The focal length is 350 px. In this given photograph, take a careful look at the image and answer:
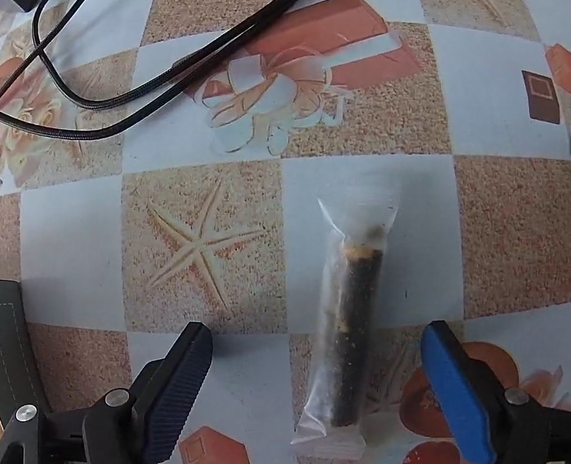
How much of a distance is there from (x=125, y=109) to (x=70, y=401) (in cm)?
14.2

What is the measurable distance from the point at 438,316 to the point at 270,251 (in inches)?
2.70

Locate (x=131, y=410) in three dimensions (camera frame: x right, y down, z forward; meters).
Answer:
(-0.038, 0.042, 0.069)

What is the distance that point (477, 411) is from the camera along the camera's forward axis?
64 millimetres

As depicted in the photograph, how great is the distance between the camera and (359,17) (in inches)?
5.24

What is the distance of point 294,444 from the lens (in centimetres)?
12.1

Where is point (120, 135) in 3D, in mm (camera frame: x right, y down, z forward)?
(-75, -43, 138)

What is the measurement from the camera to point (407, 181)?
0.125 meters

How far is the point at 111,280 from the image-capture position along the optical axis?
0.437 ft

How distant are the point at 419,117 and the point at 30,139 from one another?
19.3 cm

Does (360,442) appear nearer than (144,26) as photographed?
Yes

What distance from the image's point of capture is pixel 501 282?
118 mm

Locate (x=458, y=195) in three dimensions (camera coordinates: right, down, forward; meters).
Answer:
(0.067, -0.014, 0.123)

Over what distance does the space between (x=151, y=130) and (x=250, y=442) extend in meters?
0.136

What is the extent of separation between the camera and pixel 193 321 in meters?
0.125

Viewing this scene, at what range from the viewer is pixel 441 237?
0.122 metres

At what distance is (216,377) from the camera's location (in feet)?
0.413

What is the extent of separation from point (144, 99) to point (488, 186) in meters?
0.152

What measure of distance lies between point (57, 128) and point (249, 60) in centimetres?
10.2

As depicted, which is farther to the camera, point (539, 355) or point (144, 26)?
point (144, 26)
